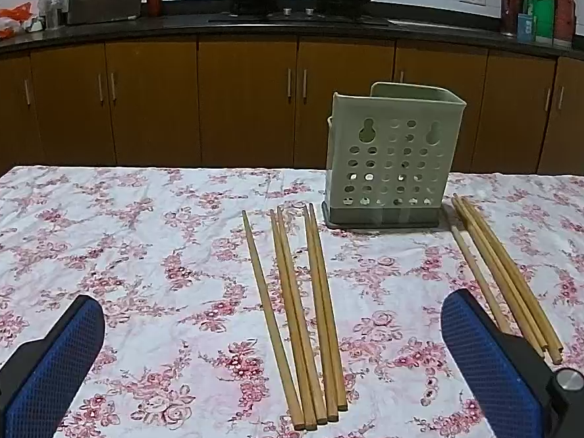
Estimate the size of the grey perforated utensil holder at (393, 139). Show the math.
Physical span ≈ 15.5 cm
Opposite edges: (388, 226), (399, 84)
Apparent span = √((399 − 388)² + (226 − 84)²) = 142 px
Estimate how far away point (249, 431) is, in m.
0.209
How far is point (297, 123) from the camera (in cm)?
160.0
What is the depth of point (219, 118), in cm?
159.1
